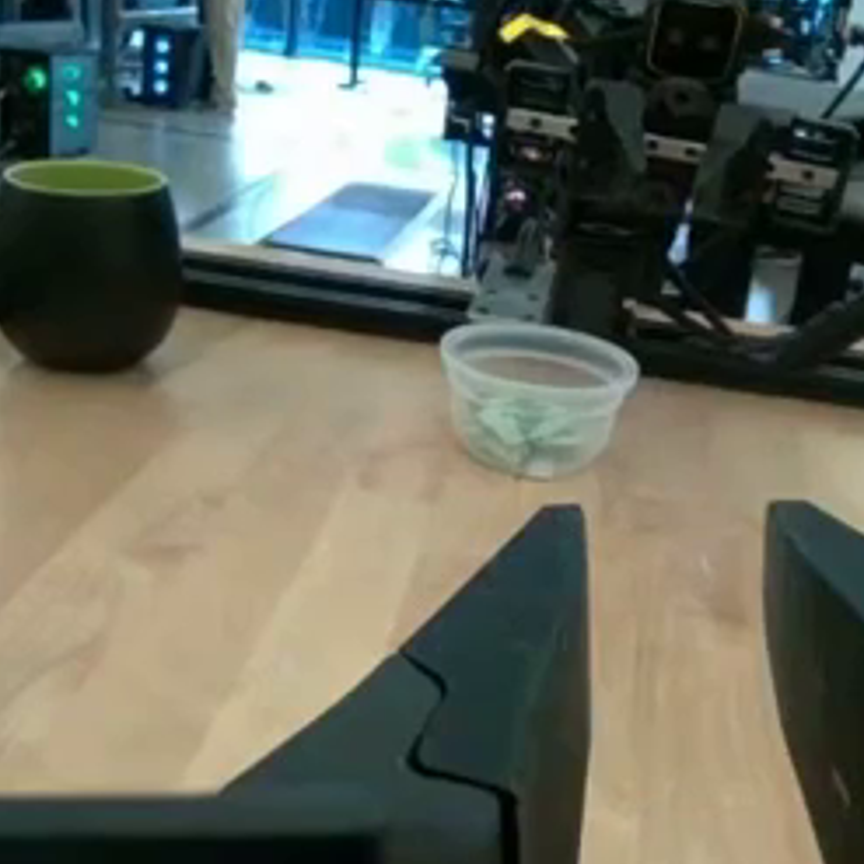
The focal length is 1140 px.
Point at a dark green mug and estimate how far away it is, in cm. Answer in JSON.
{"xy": [82, 246], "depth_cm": 59.0}
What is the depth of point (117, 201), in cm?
59.5
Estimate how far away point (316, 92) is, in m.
5.285
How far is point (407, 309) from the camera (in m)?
0.769
